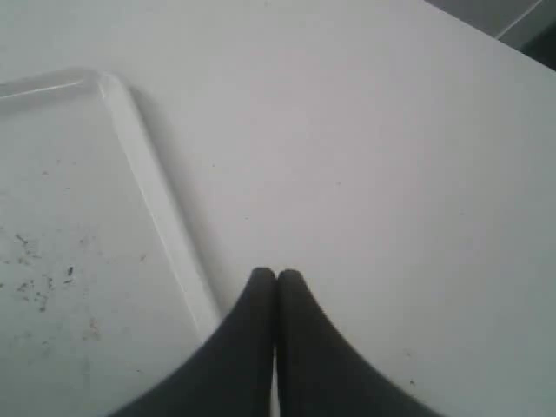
### How far to go forward till I'm level with the tray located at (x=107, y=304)?
0.138m

### State the lateral offset of the tray with respect to the gripper tips.
0.109m left

